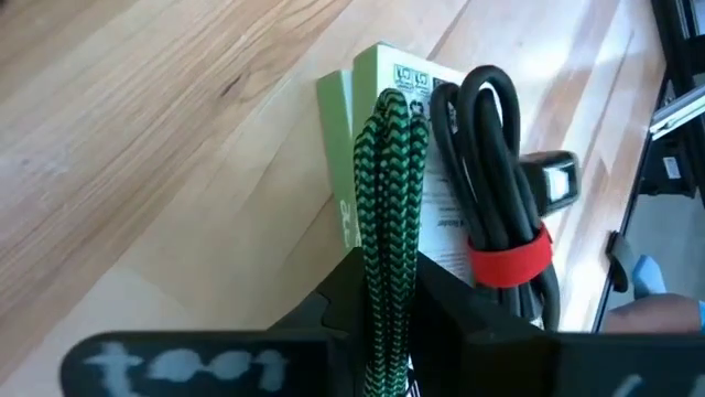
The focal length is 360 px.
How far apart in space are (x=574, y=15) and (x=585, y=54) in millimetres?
33

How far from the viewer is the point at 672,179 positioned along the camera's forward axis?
1.757 feet

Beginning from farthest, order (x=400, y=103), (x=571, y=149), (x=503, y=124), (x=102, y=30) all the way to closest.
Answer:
(x=571, y=149) → (x=503, y=124) → (x=102, y=30) → (x=400, y=103)

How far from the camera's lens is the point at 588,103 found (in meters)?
0.29

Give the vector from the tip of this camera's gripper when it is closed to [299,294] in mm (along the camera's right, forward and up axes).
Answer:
(-31, 25, -16)

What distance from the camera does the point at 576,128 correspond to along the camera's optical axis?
28.0 centimetres

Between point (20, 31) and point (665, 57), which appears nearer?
point (20, 31)

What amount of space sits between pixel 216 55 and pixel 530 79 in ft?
0.67

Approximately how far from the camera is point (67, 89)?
3.64 inches

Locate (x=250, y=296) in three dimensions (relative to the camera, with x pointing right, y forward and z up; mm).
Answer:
(-36, 123, -33)

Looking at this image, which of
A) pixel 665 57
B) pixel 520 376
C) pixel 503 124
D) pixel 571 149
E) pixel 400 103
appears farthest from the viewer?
pixel 665 57

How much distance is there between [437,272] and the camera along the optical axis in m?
0.09

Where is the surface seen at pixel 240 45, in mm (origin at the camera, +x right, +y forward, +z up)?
(-39, 120, 53)

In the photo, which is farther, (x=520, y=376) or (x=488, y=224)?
(x=488, y=224)

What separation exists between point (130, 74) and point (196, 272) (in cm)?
6.1

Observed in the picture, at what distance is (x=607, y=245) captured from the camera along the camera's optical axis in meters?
0.32

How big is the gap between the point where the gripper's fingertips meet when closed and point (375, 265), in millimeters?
32

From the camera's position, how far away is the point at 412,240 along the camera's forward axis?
77mm

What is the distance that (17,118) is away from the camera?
8.7 cm

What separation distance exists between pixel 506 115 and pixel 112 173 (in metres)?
0.12

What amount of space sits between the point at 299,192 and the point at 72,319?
0.249 feet

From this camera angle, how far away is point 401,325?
82 millimetres

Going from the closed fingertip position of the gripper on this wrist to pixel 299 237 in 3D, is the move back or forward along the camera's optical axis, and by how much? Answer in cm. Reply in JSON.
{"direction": "forward", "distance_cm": 2.4}

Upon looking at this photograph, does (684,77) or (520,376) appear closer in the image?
(520,376)

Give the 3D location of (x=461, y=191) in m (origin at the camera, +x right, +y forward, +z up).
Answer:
(0.034, 0.116, 0.003)

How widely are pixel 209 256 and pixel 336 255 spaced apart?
0.162ft

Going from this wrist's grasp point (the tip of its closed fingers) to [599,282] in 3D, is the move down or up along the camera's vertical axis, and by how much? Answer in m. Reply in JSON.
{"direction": "down", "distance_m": 0.053}
